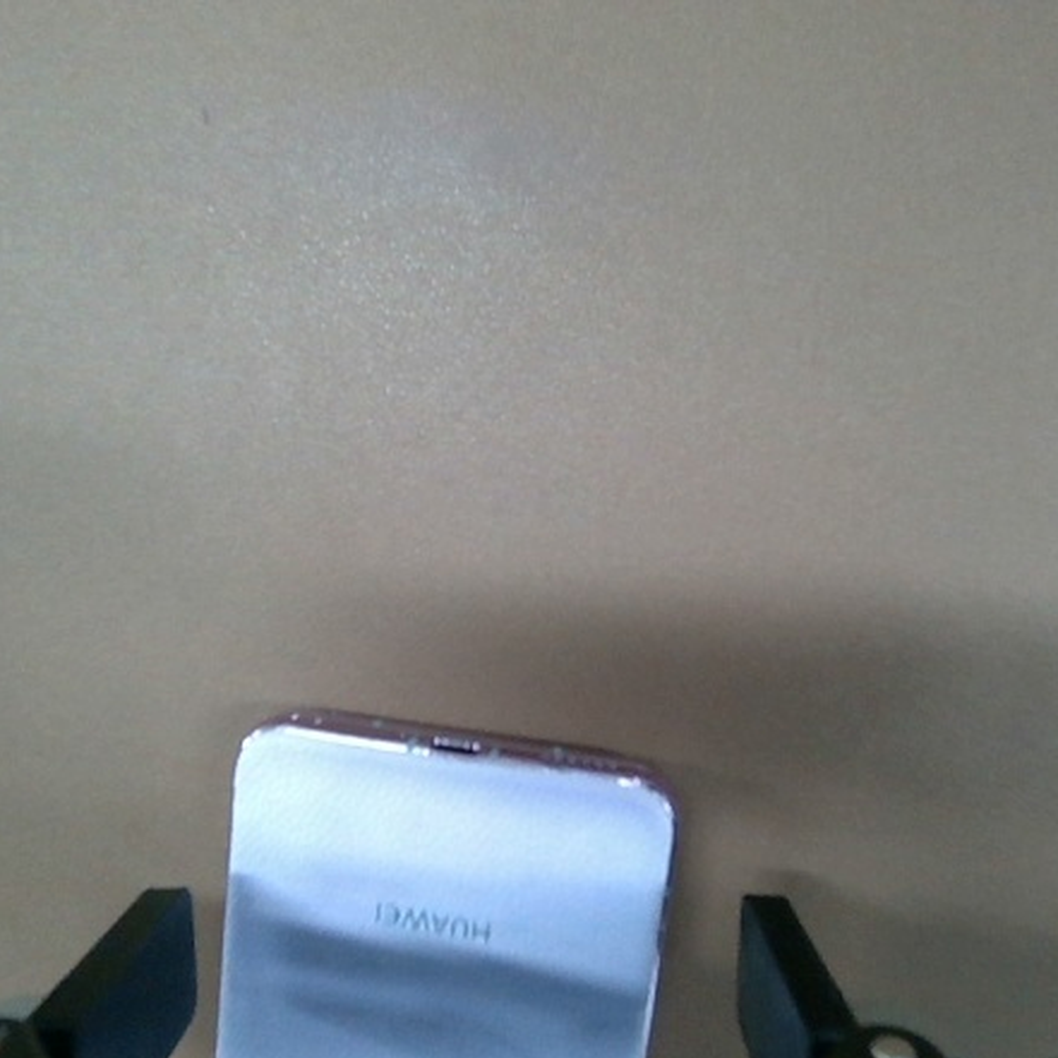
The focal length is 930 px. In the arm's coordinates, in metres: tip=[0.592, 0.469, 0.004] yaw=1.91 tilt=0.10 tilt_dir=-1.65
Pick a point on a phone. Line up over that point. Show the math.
Phone: at (447, 948)
Where the gripper would land: (475, 917)
Error right in the picture: about -0.003 m
Error up in the picture: about -0.001 m
Picture right, in the arm's axes = (cos(yaw), sin(yaw)) = (cos(1.91), sin(1.91)) = (-0.333, 0.943)
Picture up, in the arm's axes = (-sin(yaw), cos(yaw)) = (-0.943, -0.333)
Move = error right * picture right + error up * picture up = -0.003 * (-0.333, 0.943) + (-0.001) * (-0.943, -0.333) = (0.002, -0.002) m
New position = tip + move = (0.592, 0.469) + (0.002, -0.002) = (0.594, 0.467) m
Length of the move = sqrt(0.002^2 + (-0.002)^2) = 0.003 m
Lined up before the move (within 0.02 m)? 0.003 < 0.02, so yes
